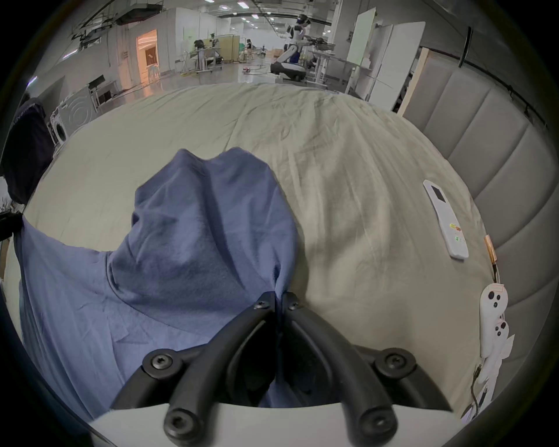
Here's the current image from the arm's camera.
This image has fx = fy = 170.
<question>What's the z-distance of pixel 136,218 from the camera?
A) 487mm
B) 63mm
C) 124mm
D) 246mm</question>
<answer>C</answer>
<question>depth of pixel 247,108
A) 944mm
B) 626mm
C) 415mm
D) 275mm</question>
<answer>D</answer>
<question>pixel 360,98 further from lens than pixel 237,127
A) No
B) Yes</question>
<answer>B</answer>
